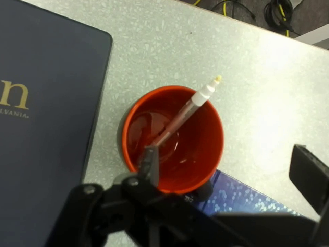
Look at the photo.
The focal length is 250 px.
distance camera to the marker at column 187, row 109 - 8.1 in
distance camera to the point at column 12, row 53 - 9.1 in
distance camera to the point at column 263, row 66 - 13.2 in
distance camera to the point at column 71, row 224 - 3.6 in
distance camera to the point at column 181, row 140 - 10.4 in
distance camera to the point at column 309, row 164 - 5.3 in
